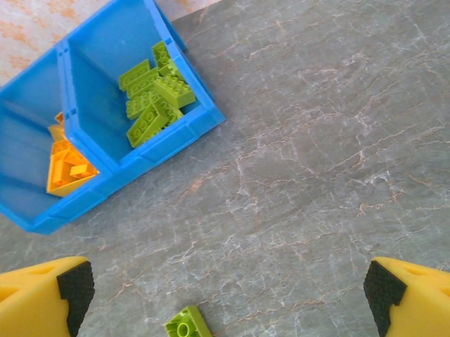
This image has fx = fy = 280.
Comparing the small green block at 177,93 and the green brick at 144,84, the object at the greater distance from the gripper's fingertips is the green brick.
Given the location of the small green block at 177,93, the move that brings the blue bin at 72,80 there in camera terms is 13.4 cm right, 1.1 cm down and 2.3 cm forward.
